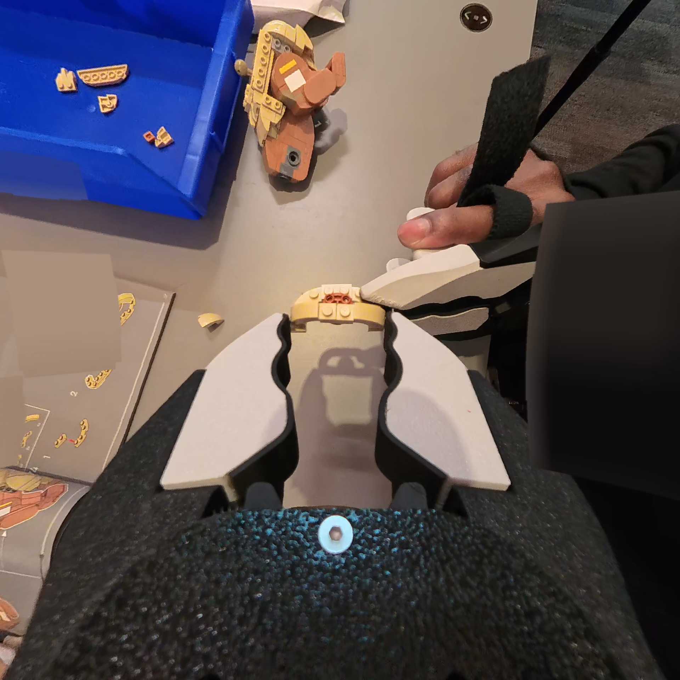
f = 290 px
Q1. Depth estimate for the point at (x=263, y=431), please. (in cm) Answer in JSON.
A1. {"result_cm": 7.1}

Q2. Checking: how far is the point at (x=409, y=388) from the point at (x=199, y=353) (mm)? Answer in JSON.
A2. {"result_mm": 231}

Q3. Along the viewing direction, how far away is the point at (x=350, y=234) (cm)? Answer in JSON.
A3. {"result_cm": 27.8}

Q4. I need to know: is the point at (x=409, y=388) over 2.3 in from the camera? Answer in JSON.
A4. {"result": true}

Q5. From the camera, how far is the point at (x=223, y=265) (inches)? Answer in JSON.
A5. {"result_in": 10.7}

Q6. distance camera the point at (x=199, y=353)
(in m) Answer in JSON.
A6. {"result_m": 0.261}

